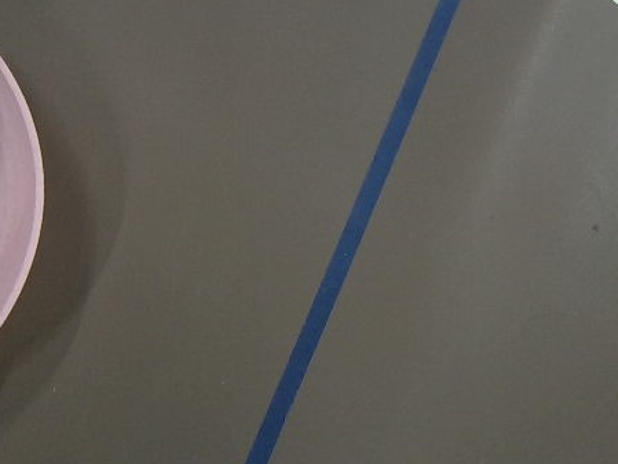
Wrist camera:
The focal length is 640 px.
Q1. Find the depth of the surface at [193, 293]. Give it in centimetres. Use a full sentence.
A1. The estimated depth of the surface at [193, 293] from the camera is 30.1 centimetres.

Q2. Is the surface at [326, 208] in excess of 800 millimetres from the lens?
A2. No.

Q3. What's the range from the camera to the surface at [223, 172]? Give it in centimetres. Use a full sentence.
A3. From the viewpoint of this photo, the surface at [223, 172] is 30.3 centimetres away.

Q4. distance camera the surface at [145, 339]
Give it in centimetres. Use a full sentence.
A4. In camera coordinates, the surface at [145, 339] has a depth of 29.7 centimetres.

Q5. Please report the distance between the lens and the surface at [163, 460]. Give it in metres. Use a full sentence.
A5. The surface at [163, 460] is at a depth of 0.298 metres.

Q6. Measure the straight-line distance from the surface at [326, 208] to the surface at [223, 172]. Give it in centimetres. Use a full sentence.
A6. From the surface at [326, 208] to the surface at [223, 172] it is 5.3 centimetres.

